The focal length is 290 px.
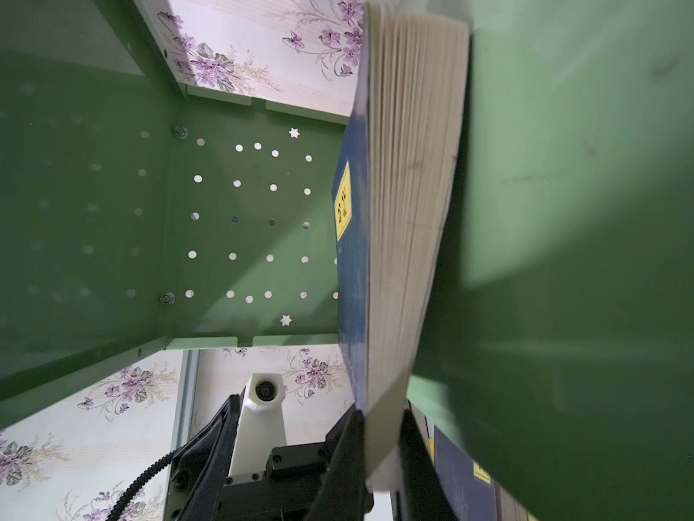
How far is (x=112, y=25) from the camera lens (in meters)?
0.176

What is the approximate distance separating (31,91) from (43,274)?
0.232 feet

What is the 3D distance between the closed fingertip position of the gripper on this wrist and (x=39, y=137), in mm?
175

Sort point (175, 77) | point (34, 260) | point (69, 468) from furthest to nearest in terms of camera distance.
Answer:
point (69, 468) > point (175, 77) > point (34, 260)

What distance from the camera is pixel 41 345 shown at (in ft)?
0.465

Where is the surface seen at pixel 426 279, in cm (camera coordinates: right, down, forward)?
(2.3, 0.5, 8.0)

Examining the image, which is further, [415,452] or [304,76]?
[304,76]

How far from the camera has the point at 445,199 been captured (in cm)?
7.8

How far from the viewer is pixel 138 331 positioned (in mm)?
219

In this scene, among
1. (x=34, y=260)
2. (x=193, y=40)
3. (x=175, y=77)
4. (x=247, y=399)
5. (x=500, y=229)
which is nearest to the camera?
(x=500, y=229)

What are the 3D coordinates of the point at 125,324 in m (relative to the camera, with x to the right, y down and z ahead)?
(-0.141, 0.038, 0.205)

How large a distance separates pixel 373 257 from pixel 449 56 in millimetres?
52

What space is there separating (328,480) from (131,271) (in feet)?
0.675

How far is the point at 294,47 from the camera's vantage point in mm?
365

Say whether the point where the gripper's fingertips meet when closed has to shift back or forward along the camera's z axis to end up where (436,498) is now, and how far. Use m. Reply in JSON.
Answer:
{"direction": "back", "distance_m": 0.036}

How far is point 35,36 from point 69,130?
3.5 cm

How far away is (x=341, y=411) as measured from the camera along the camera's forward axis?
75.6cm

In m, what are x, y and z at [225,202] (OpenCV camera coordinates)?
(-0.103, -0.047, 0.266)

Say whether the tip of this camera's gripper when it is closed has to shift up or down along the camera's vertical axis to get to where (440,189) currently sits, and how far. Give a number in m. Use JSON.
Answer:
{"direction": "up", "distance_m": 0.068}

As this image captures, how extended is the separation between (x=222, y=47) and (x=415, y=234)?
0.423 m

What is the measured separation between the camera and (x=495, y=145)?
0.060 m

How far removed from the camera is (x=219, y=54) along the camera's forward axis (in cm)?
39.0

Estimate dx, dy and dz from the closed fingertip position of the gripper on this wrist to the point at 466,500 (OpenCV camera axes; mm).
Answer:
(90, 135, 138)

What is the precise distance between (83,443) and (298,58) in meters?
0.802

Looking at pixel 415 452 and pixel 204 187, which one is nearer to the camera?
pixel 415 452

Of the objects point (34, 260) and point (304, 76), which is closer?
point (34, 260)

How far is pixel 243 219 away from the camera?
0.268m
